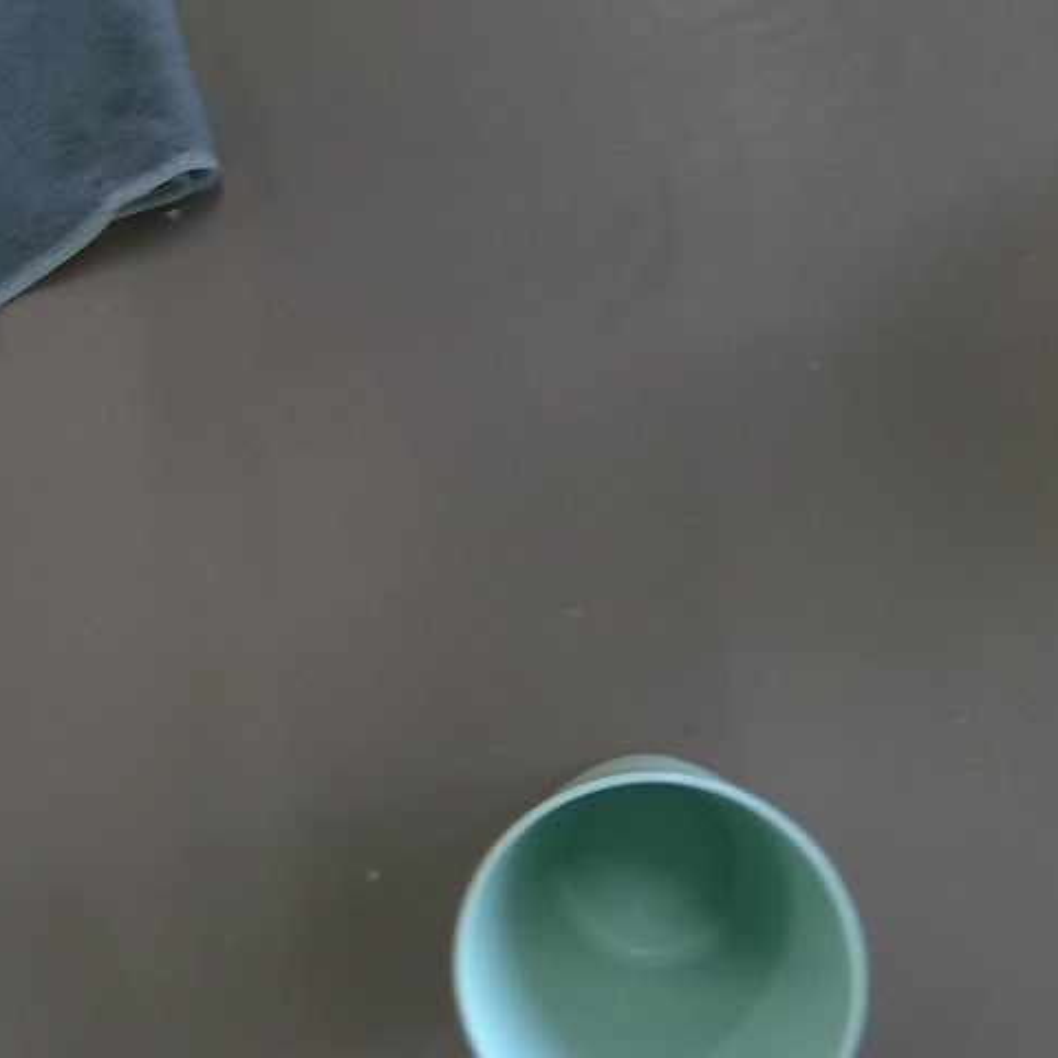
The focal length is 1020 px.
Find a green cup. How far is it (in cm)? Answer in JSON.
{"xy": [653, 915], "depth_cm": 27.5}
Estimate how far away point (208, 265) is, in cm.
31.4
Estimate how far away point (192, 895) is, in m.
0.305
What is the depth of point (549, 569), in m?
0.287
